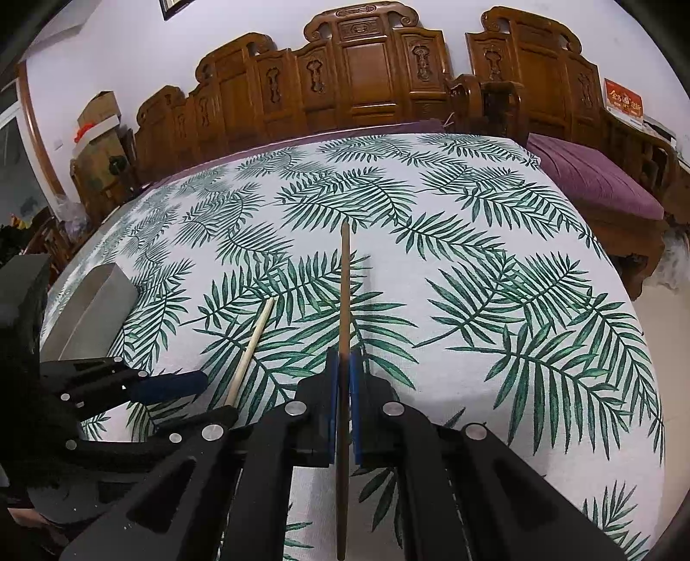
Q1. What's the length of the vector from the dark brown wooden chopstick near (345, 294) to the leaf-printed white tablecloth near (495, 241)?
A1. 161 mm or so.

Q2. nearer the camera? the point at (252, 375) or the leaf-printed white tablecloth near (495, 241)
A2. The point at (252, 375) is in front.

Q3. How much farther from the viewer is the point at (492, 283) than the dark brown wooden chopstick near (345, 294)?
A3. The point at (492, 283) is 30 mm farther back.

Q4. I'd like to know the distance between the point at (194, 398) and the point at (394, 242).
A4. They're about 216 mm apart.

